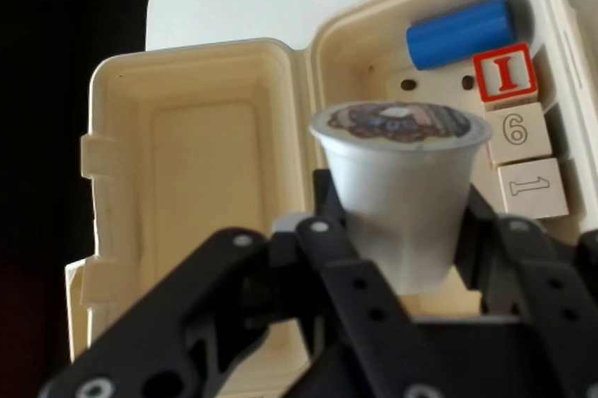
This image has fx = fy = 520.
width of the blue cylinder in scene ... 3.0 centimeters
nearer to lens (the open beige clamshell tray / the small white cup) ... the small white cup
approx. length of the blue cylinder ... 6.3 centimeters
